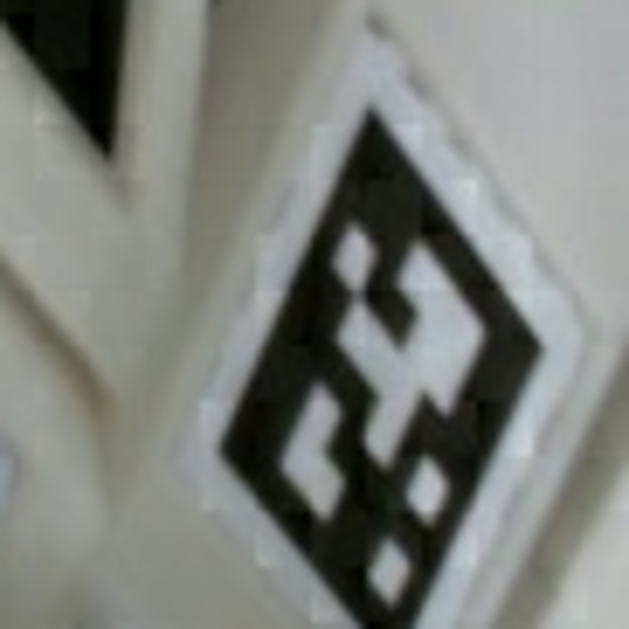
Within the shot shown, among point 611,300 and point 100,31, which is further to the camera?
point 100,31

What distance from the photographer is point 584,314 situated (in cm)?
9.6

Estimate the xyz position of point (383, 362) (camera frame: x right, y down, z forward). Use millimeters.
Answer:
(6, 2, 92)

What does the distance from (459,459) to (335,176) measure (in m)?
0.018

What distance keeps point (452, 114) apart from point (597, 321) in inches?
0.67

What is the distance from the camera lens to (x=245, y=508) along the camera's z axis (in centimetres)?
9.1

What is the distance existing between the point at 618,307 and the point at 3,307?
0.169 feet

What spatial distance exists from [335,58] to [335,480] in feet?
0.065

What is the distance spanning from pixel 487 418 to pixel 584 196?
1.3cm

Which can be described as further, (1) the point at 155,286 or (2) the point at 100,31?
(2) the point at 100,31

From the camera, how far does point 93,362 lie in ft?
0.306

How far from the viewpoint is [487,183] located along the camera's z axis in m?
0.092

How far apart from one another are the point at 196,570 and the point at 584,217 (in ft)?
0.118

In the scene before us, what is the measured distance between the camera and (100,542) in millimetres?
88

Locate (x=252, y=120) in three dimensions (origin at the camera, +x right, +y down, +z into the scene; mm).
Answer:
(-5, -9, 91)

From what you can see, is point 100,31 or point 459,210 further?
point 100,31

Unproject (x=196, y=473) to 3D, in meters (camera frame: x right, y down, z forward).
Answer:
(-0.010, 0.007, 0.089)

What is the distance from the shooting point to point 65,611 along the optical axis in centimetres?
8.8

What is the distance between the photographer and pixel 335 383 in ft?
0.298

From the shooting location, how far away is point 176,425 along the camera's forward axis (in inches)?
3.45

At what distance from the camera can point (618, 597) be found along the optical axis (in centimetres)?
18.9
